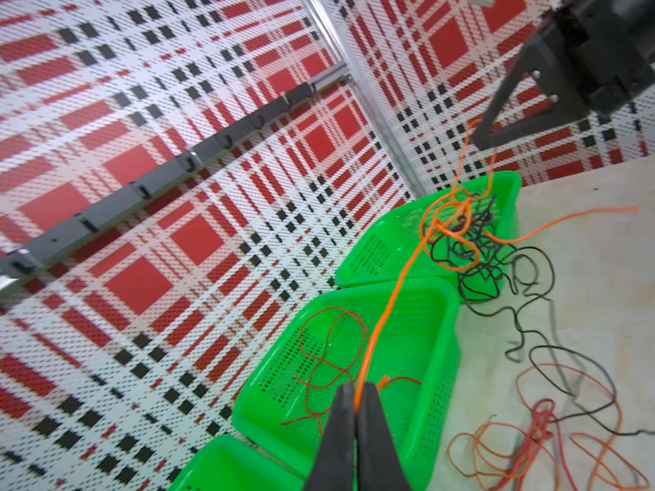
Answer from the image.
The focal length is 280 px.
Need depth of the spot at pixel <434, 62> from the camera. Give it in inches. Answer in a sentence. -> Measured from the camera, the spot at pixel <434, 62> is 24.2 in away.
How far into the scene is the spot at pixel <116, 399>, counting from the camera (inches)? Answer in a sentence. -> The spot at pixel <116, 399> has a depth from the camera of 19.1 in.
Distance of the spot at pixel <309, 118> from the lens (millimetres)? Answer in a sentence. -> The range from the camera to the spot at pixel <309, 118> is 699 mm.
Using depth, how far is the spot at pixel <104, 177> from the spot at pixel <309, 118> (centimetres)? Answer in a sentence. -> The distance of the spot at pixel <104, 177> from the spot at pixel <309, 118> is about 42.9 cm.
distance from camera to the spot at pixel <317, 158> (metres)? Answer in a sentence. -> Along the camera's viewing axis, the spot at pixel <317, 158> is 0.707 m out.
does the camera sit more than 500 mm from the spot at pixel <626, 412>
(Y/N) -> N.
